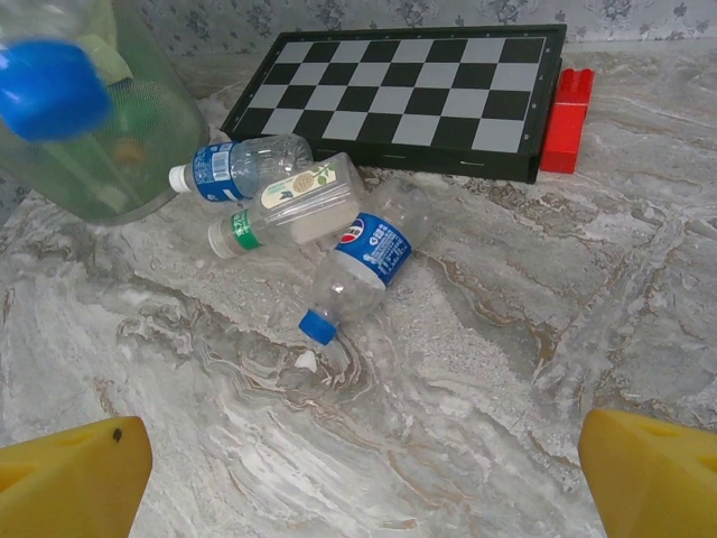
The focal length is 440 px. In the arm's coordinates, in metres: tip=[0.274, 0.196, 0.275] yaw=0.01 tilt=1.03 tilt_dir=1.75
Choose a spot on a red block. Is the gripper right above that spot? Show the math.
Red block: at (568, 112)
Where the gripper would land: (464, 512)
Offset right in the picture ≈ 0.144 m
Offset up in the picture ≈ 0.323 m
Picture right, in the arm's axes = (cos(yaw), sin(yaw)) = (cos(0.01), sin(0.01)) = (1.000, 0.010)
Picture up, in the arm's axes = (-sin(yaw), cos(yaw)) = (-0.010, 1.000)
Move = offset right * picture right + offset up * picture up = 0.144 * (1.000, 0.010) + 0.323 * (-0.010, 1.000) = (0.141, 0.324) m
New position = tip + move = (0.274, 0.196) + (0.141, 0.324) = (0.415, 0.520) m
Distance to move = sqrt(0.141^2 + 0.324^2) = 0.353 m
Lined up (within 0.02 m)? 0.353 >= 0.02, so no
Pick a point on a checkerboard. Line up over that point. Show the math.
Checkerboard: at (407, 98)
Where the gripper would land: (464, 512)
Offset right in the picture ≈ -0.003 m
Offset up in the picture ≈ 0.380 m
Picture right, in the arm's axes = (cos(yaw), sin(yaw)) = (cos(0.01), sin(0.01)) = (1.000, 0.010)
Picture up, in the arm's axes = (-sin(yaw), cos(yaw)) = (-0.010, 1.000)
Move = offset right * picture right + offset up * picture up = -0.003 * (1.000, 0.010) + 0.380 * (-0.010, 1.000) = (-0.007, 0.380) m
New position = tip + move = (0.274, 0.196) + (-0.007, 0.380) = (0.267, 0.576) m
Distance to move = sqrt((-0.007)^2 + 0.380^2) = 0.380 m
Lined up before the move (within 0.02 m)? 0.380 >= 0.02, so no
